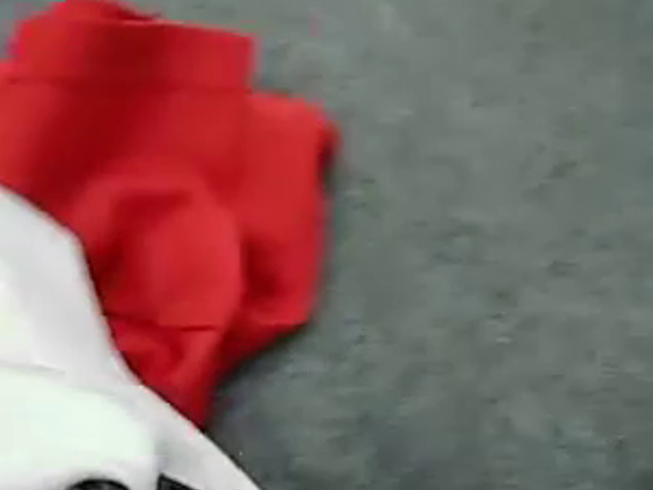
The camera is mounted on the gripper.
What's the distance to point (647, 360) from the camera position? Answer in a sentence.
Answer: Point (647, 360) has a depth from the camera of 28.8 cm.
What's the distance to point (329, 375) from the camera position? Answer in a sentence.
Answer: Point (329, 375) has a depth from the camera of 27.9 cm.
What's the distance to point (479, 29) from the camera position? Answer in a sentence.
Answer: Point (479, 29) has a depth from the camera of 31.6 cm.
